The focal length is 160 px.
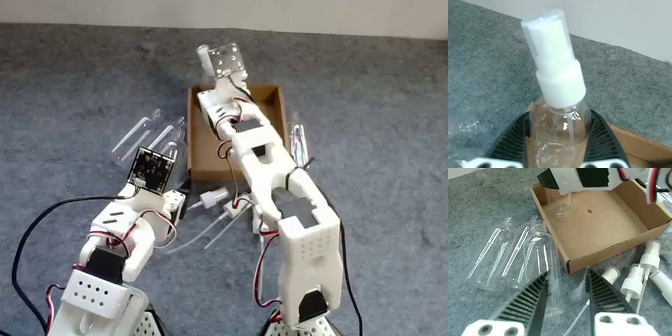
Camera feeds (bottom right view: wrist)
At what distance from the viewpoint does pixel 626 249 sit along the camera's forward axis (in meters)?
0.228

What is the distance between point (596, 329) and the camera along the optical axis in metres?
0.075

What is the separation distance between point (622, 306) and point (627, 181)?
228mm

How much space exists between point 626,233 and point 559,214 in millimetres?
114

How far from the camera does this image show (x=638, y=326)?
7.5cm

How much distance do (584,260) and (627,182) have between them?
6.05 inches

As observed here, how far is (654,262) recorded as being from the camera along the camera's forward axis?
0.654 feet

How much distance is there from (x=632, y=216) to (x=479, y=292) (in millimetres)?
261

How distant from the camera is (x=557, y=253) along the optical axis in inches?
7.82

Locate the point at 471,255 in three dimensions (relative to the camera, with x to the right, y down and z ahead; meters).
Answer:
(-0.139, 0.005, 0.251)

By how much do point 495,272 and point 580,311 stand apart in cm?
13.4

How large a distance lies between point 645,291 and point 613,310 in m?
0.140

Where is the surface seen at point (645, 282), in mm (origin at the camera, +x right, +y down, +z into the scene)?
(110, 39, 202)

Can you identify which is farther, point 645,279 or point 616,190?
point 616,190

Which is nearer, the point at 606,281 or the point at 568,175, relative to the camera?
the point at 606,281

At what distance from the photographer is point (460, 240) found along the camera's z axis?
26.9cm

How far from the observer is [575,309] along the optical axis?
0.199m

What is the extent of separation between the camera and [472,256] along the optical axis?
0.251m

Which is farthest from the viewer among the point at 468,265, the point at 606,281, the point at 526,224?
the point at 526,224

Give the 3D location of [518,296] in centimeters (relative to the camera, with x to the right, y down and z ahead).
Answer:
(-2.6, 2.8, 10.1)

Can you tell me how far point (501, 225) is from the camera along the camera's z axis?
0.910 ft

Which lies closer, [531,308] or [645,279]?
[531,308]

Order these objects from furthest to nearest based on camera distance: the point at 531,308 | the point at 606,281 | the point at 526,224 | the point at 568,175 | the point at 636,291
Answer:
the point at 526,224 → the point at 636,291 → the point at 568,175 → the point at 606,281 → the point at 531,308
